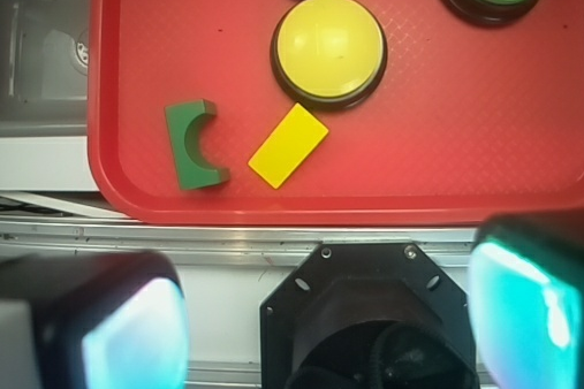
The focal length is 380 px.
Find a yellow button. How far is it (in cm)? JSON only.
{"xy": [331, 45], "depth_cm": 25.9}
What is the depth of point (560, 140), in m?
0.30
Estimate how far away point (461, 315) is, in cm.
25.8
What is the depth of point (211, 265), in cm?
28.5
